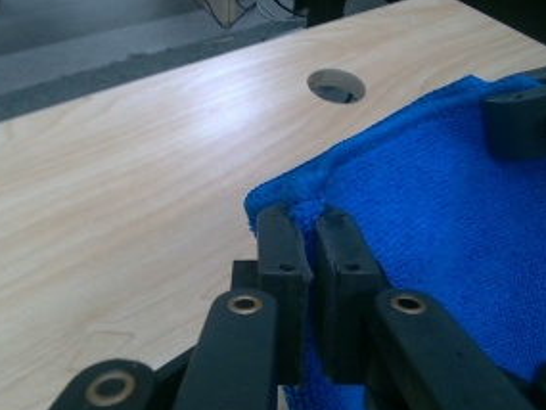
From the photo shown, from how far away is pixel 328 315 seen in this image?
8.1cm

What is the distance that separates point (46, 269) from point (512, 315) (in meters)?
0.209

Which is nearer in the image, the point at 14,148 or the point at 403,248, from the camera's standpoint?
the point at 403,248

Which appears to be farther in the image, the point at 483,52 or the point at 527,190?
the point at 483,52

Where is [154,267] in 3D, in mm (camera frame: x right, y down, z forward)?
(-64, 34, 221)

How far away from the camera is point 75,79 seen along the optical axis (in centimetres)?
124.9

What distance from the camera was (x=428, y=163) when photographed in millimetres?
136

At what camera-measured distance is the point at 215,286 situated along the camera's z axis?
0.219m

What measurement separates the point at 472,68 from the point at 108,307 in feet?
1.233

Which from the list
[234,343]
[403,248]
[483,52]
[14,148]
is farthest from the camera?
[483,52]

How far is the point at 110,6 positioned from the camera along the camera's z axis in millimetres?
1535

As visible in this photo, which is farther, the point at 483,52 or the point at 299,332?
the point at 483,52

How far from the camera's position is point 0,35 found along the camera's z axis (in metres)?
1.344

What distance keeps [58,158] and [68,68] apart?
3.940ft

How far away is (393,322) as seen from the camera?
0.213 ft

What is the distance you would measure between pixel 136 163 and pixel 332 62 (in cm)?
20.2

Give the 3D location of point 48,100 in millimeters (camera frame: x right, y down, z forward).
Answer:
(-646, -300, 1174)

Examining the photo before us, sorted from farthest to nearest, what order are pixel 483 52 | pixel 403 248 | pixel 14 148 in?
pixel 483 52 > pixel 14 148 > pixel 403 248

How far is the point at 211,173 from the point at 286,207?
0.166 metres

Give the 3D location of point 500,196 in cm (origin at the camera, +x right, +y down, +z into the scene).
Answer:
(7.4, -0.3, 13.7)

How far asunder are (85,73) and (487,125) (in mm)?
1361

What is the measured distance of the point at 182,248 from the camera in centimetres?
23.1

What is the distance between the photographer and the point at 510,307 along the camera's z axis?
0.126 m
